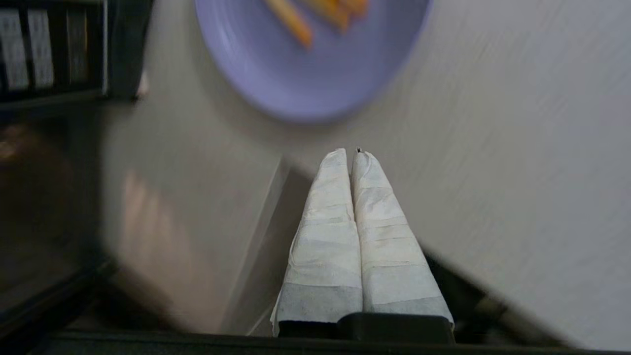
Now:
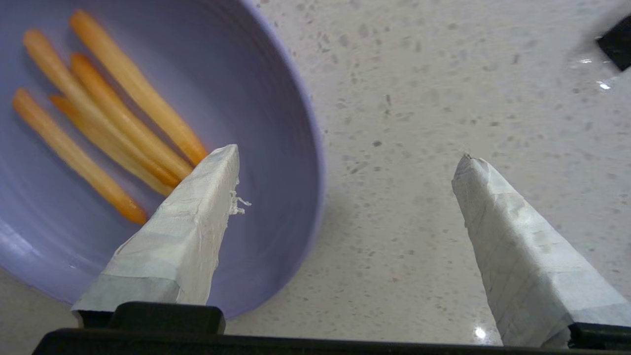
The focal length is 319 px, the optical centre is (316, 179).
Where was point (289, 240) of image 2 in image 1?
[405, 33]
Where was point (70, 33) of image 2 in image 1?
out of view
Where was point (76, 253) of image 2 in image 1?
[260, 78]
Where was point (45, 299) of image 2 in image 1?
[237, 124]
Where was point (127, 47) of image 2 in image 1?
out of view
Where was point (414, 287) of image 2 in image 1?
[517, 89]
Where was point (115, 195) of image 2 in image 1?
[289, 25]
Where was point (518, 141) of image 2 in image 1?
out of view
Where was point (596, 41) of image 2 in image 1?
out of view
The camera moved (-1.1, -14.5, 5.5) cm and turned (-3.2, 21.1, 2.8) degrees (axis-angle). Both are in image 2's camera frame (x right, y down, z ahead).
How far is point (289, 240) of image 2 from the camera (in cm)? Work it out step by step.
Match in image 1: (405, 33)
Lens distortion: small
Without the rotation = (405, 33) rotated by (3.2, -21.1, -2.8) degrees = (278, 14)
Disparity in y = 14 - 240 = -226 px
Pixels from centre = 14 - 179 = -165 px
Depth = (focal length * move down - pixels from centre * move ahead) / disparity = (319 * (-14.5) - (-165) * 5.5) / (-226) = (-4625.5 - (-907.5)) / (-226) = -3718 / (-226) = 16.5 cm
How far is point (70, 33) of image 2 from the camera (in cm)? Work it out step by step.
Match in image 1: out of view, so can't triangulate
Estimated depth: about 14.0 cm
